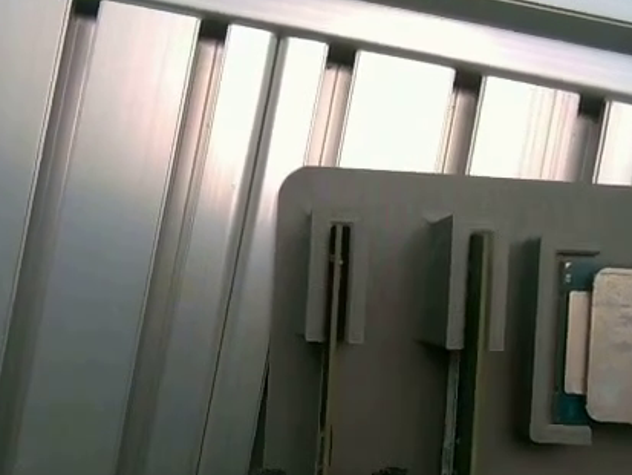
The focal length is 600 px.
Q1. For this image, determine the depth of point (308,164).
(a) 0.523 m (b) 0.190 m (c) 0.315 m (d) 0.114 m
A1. b

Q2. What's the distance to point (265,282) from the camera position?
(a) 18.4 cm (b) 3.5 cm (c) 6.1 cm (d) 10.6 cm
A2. a

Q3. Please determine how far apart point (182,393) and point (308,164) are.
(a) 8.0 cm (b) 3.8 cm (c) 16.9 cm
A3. a

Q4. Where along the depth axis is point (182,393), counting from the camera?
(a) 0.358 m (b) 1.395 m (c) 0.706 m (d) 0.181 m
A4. d

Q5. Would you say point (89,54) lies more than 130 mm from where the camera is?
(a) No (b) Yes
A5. b

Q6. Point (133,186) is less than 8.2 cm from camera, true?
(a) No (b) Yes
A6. a

